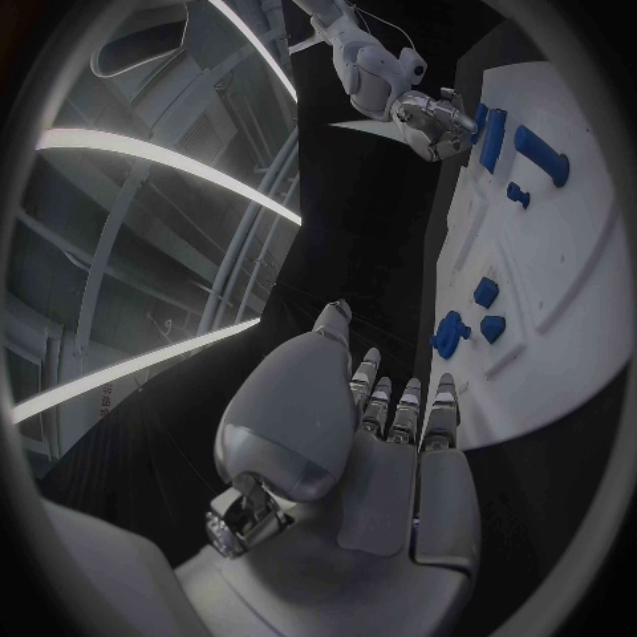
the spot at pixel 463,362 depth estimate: 17 cm
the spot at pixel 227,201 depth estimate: 229 cm
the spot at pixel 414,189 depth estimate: 108 cm
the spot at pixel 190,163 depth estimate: 108 cm
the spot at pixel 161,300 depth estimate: 181 cm
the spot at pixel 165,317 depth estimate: 190 cm
